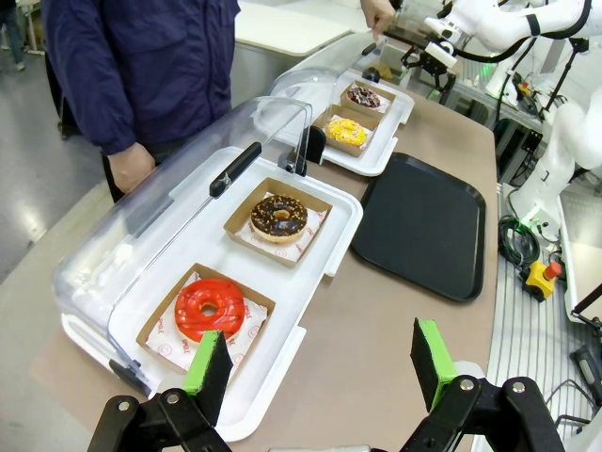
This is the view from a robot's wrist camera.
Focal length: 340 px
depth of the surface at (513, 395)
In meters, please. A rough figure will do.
The depth is 0.08 m.
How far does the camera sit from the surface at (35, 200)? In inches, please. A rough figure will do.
Close to 60 in.
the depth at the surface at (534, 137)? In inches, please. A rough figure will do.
70 in from the camera.
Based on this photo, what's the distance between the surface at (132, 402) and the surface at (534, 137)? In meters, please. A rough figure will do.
approx 2.38 m
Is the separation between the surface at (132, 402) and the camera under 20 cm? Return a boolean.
true
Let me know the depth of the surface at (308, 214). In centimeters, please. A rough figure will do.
Its depth is about 59 cm.
